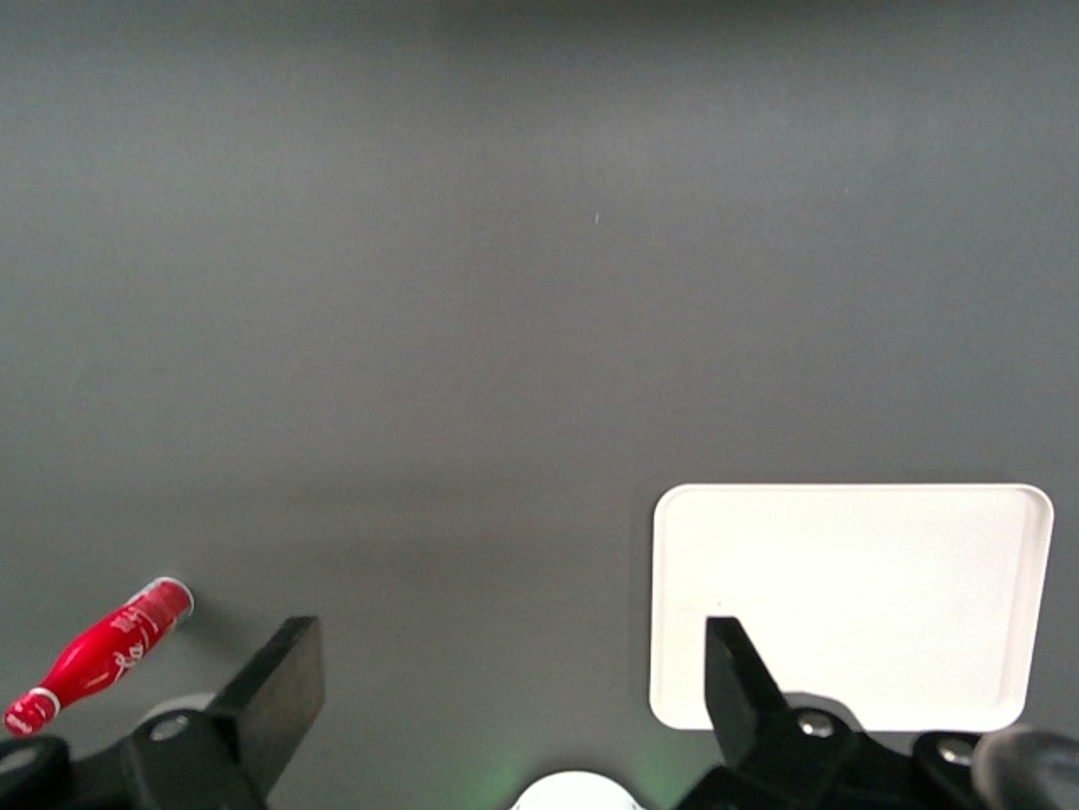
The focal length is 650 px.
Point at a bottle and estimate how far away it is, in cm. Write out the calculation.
Location: (101, 655)
Edges: (80, 635), (115, 683)
Size in pixels = sqrt((115 - 80)^2 + (683 - 635)^2) = 59 px
Physical size: about 5.2 cm
Distance = focal length * physical size / size in pixels = 650 * 5.2 / 59 = 57.3 cm
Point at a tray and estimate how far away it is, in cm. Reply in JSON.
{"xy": [853, 598], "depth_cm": 63.7}
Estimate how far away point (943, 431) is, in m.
0.604
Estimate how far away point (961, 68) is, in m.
0.542
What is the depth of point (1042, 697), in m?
0.653
